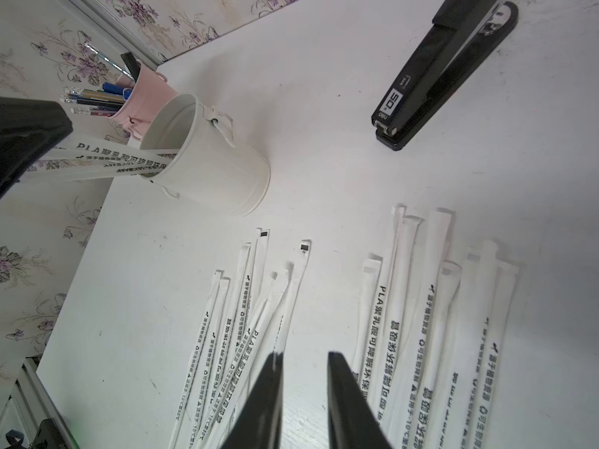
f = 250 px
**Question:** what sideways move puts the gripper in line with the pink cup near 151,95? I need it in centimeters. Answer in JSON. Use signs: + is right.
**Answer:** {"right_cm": -22.0}

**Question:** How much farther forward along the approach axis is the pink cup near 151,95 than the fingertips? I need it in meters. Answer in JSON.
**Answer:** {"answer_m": 0.341}

